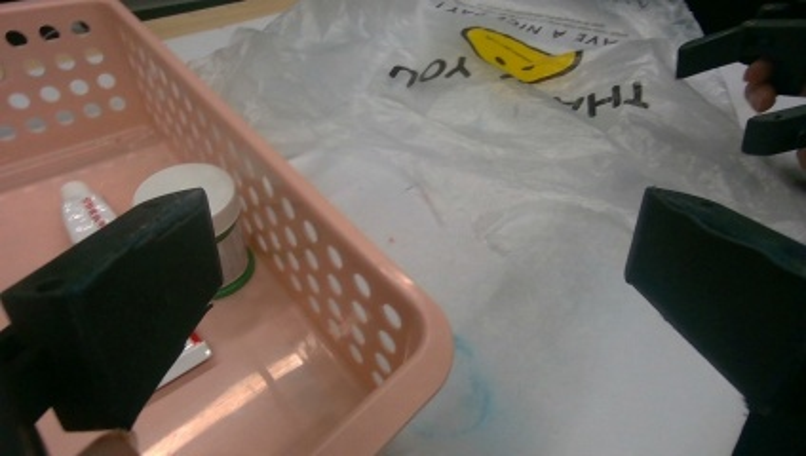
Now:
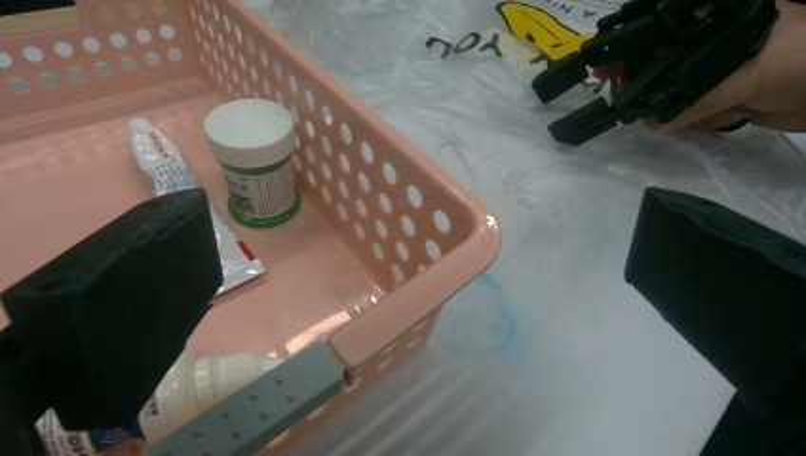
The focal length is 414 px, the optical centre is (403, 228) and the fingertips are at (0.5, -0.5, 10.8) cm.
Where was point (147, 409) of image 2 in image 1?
out of view
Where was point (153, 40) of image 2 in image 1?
[90, 91]
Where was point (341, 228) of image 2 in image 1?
[296, 297]
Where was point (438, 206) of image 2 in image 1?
[386, 300]
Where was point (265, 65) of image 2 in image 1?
[203, 125]
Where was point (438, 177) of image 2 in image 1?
[383, 271]
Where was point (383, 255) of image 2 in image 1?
[339, 333]
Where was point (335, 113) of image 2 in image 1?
[275, 185]
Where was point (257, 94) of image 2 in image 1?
[201, 151]
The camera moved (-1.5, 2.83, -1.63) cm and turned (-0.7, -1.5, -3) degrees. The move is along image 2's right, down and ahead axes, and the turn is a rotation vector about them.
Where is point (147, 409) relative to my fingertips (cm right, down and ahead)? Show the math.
Match in image 1: out of view, so can't triangulate
Depth ≈ 13.4 cm
Right of the camera = (x - centre x) * depth / focal length = (147 - 403) * 13.4 / 414 = -8.3 cm
Down from the camera = (y - centre y) * depth / focal length = (409 - 228) * 13.4 / 414 = 5.9 cm
Offset = (right, down, depth) - fingertips = (-8.3, 5.9, 13.4) - (0.5, -0.5, 10.8) = (-8.8, 6.4, 2.6) cm
Between the fingers? no
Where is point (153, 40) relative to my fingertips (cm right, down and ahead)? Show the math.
Match in image 1: (90, 91)
Lens distortion: small
Without the rotation = (90, 91) rotated by (0.7, 1.5, 3) degrees = (113, 72)
Shift in x = 113 - 153 = -40 px
Pixels from centre = 113 - 403 = -290 px
Depth = (focal length * move right - pixels from centre * move ahead) / shift = (414 * (-1.5) - (-290) * (-1.63)) / (-40) = (-621 - 472.7) / (-40) = -1093.7 / (-40) = 27.3 cm
Right of the camera ≈ -16.8 cm
Down from the camera ≈ -12.5 cm
Offset = (right, down, depth) - fingertips = (-16.8, -12.5, 27.3) - (0.5, -0.5, 10.8) = (-17.3, -12.0, 16.5) cm
Between the fingers? no
